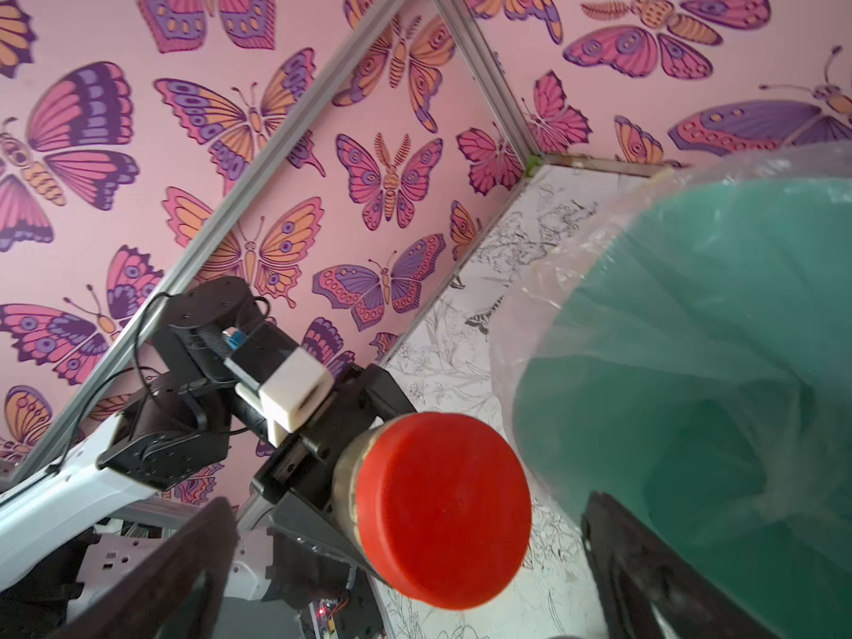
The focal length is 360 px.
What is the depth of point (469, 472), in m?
0.142
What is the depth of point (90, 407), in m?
0.594
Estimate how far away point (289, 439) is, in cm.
24.1
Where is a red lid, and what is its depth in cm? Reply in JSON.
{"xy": [443, 498], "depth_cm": 13.6}
